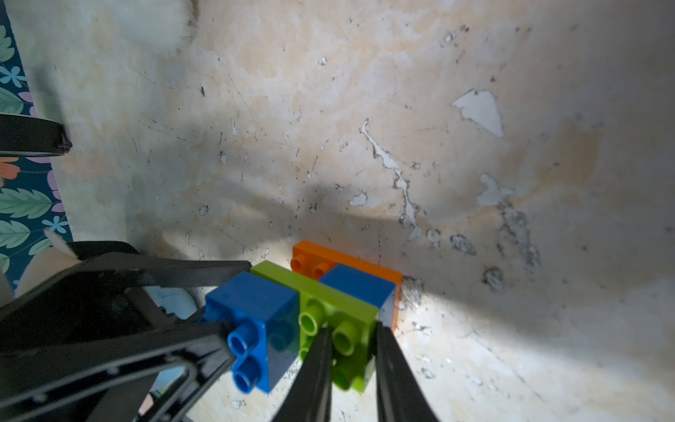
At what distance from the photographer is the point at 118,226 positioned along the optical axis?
27.6 cm

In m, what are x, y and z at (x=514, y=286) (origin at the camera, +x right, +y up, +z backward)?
(0.064, -0.029, -0.091)

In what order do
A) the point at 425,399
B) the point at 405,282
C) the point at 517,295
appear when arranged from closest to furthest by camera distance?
the point at 425,399 < the point at 517,295 < the point at 405,282

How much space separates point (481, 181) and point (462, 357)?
74 mm

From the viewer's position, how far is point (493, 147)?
0.085 metres

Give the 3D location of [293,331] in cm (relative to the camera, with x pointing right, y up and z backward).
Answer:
(-2.1, -4.6, -9.3)

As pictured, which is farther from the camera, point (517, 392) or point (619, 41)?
point (517, 392)

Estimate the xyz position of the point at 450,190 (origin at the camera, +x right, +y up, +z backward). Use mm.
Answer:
(41, 6, -95)

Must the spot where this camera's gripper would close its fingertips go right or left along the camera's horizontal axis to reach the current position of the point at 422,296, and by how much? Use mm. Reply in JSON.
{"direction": "right", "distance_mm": 34}

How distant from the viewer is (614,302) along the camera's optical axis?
0.078 metres

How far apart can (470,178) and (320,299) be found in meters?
0.071

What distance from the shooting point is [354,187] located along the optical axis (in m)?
0.115

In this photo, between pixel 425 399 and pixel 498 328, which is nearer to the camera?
pixel 425 399

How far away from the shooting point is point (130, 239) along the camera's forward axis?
10.48 inches

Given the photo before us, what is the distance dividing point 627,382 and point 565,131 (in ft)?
0.272

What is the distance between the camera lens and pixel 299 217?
0.446ft

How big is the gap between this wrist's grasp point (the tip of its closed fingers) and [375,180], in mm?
64

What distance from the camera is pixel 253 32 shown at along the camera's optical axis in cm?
12.5

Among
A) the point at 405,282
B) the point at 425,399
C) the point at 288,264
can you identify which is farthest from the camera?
the point at 288,264

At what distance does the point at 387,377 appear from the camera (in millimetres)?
72

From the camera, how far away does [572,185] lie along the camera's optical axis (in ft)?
0.253

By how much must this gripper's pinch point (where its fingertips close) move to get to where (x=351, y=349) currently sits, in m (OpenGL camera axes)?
(0.001, 0.005, 0.015)

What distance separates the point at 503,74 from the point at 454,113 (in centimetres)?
1.8

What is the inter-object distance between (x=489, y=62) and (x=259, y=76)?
0.110 m

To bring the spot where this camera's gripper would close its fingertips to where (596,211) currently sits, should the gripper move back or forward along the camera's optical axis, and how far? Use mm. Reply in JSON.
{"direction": "back", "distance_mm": 19}

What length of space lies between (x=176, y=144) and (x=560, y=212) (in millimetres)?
232

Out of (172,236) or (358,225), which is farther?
(172,236)
